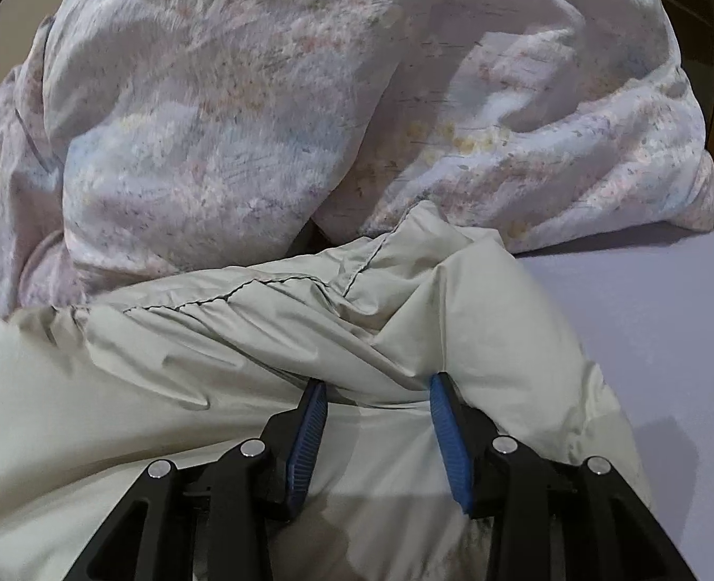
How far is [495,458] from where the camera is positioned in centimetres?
6.8

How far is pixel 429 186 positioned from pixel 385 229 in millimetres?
36

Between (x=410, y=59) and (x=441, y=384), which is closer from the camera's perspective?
(x=441, y=384)

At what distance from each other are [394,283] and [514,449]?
0.256 ft

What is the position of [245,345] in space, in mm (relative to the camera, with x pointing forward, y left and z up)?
(117, 42, -21)

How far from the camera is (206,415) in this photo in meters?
0.106

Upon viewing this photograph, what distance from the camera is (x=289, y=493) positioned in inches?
2.53

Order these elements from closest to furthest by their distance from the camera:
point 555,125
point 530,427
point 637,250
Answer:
1. point 530,427
2. point 555,125
3. point 637,250

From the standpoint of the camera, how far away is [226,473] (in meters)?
0.065

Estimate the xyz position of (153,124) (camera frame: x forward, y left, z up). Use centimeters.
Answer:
(15.1, 12.6, 10.2)

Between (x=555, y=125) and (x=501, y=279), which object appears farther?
(x=555, y=125)

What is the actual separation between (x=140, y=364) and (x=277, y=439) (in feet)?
0.237

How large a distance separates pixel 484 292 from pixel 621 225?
148 millimetres

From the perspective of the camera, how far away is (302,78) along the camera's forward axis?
128 millimetres

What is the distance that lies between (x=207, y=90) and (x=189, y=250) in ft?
0.312

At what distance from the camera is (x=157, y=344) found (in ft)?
0.368

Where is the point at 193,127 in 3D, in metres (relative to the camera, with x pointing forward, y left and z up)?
(0.150, 0.093, 0.092)

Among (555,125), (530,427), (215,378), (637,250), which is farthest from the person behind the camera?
(637,250)

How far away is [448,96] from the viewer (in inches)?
5.71

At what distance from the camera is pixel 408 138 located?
0.525 ft

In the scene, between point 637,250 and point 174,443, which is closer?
point 174,443

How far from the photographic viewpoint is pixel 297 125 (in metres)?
0.146

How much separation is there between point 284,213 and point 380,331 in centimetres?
8.7
